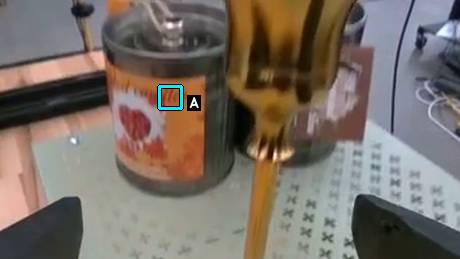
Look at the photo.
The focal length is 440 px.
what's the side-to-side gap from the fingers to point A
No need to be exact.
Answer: left: 15mm
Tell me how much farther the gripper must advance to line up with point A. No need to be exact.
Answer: approx. 117mm
